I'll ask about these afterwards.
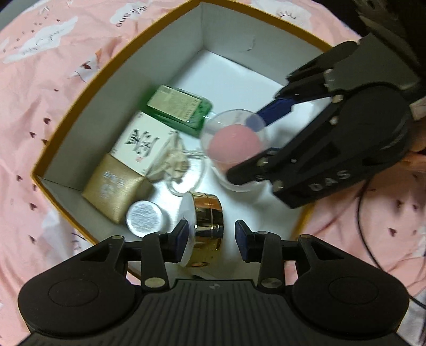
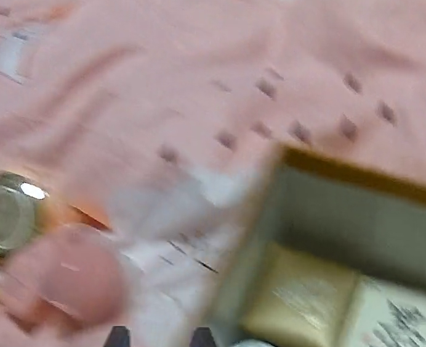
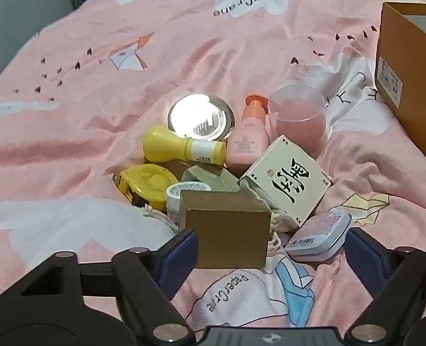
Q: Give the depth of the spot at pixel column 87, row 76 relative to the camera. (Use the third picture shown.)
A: 0.498 m
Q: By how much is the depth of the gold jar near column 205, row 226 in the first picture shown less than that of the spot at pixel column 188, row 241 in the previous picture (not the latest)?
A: 0.209 m
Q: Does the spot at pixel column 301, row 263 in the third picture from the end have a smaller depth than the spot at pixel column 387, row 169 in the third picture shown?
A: Yes
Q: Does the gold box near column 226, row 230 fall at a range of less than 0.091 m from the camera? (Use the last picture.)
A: No
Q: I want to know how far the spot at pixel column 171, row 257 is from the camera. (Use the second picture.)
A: 0.343 m
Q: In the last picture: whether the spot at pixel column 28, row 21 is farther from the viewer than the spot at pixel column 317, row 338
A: Yes
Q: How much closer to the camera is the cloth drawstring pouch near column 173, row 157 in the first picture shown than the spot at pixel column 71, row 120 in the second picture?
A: 0.178 m
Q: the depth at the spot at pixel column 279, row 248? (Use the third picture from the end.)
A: 0.085 m
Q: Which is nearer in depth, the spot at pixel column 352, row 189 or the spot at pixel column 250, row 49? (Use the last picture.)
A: The spot at pixel column 352, row 189
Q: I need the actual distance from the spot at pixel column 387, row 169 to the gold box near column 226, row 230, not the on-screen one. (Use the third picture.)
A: 0.162 m
